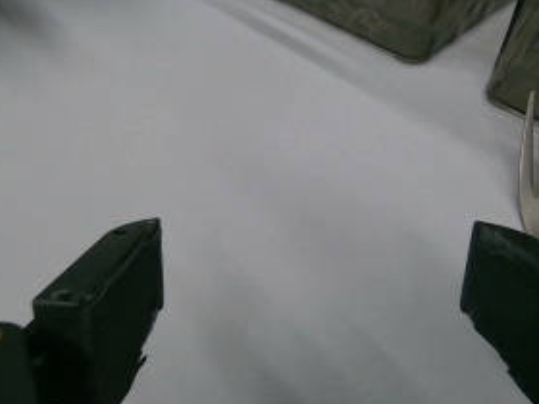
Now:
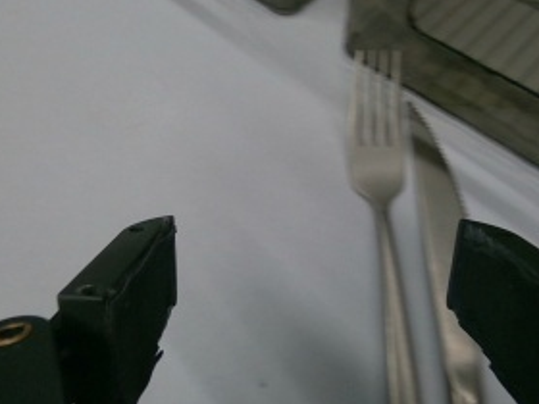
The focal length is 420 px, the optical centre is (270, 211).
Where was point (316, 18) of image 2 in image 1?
[449, 67]
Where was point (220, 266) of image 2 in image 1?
[385, 334]
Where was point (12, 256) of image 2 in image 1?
hidden
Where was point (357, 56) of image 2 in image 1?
[506, 104]
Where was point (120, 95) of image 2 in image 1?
[243, 137]
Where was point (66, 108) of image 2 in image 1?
[185, 149]
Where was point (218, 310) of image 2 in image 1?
[391, 392]
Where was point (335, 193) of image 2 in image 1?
hidden
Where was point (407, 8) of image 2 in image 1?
out of view
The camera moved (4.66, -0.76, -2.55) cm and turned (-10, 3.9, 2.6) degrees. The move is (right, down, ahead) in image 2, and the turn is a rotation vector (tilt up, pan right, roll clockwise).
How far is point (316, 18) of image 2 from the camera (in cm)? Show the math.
Match in image 1: (449, 67)
Lens distortion: small
With the camera's turn undone = (449, 67) rotated by (10, -3.9, -2.6) degrees = (420, -24)
Shift in x = 420 - 316 = 104 px
Pixels from centre = 420 - 270 = 150 px
Depth = (focal length × move right - pixels from centre × move ahead) / shift = (420 × 4.66 - 150 × (-2.55)) / 104 = (1957.2 - (-382.5)) / 104 = 2339.7 / 104 = 22.5 cm
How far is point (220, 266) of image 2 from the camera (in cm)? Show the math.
Match in image 1: (385, 334)
Lens distortion: small
With the camera's turn undone = (385, 334) rotated by (10, -3.9, -2.6) degrees = (355, 252)
Shift in x = 355 - 220 = 135 px
Pixels from centre = 355 - 270 = 85 px
Depth = (focal length × move right - pixels from centre × move ahead) / shift = (420 × 4.66 - 85 × (-2.55)) / 135 = (1957.2 - (-216.75)) / 135 = 2173.95 / 135 = 16.1 cm
